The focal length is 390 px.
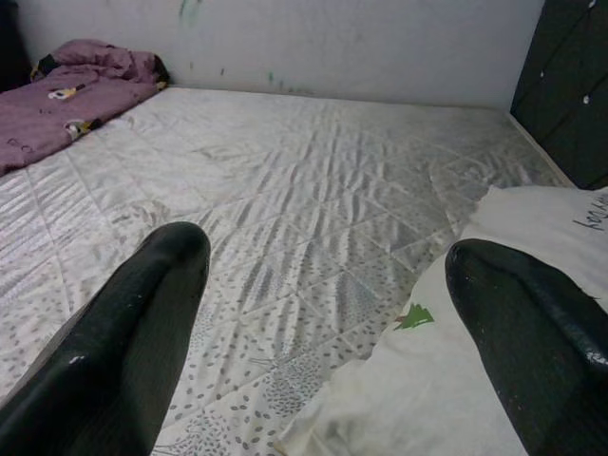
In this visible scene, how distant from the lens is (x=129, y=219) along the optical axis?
2.477 ft

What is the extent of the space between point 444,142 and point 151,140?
0.823 meters

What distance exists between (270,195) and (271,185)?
1.71 inches

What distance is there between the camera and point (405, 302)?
0.593 metres

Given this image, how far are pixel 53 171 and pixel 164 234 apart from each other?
1.010 meters

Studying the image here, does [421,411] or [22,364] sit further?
[22,364]

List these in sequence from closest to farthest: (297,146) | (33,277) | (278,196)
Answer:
(33,277) → (278,196) → (297,146)

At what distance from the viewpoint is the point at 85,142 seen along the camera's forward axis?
106.1 cm

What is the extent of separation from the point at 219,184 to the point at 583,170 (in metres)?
0.824

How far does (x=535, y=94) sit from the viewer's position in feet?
3.741

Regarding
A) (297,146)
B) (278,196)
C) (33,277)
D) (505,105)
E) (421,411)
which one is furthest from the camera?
(505,105)

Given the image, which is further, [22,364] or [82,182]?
[82,182]

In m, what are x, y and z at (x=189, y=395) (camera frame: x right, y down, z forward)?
(-0.137, 0.198, 0.456)

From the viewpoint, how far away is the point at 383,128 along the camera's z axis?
3.878 feet

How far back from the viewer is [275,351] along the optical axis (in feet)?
1.674

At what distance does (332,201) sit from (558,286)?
2.477 feet

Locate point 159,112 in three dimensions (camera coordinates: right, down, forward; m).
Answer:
(-0.478, -0.377, 1.260)

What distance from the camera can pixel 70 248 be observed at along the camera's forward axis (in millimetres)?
681

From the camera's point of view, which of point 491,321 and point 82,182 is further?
point 82,182

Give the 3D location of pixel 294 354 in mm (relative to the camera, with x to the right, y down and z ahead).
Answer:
(-14, 166, 507)

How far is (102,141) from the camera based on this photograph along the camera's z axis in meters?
1.068

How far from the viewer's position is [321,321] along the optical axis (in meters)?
0.554

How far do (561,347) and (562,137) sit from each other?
1.119 metres
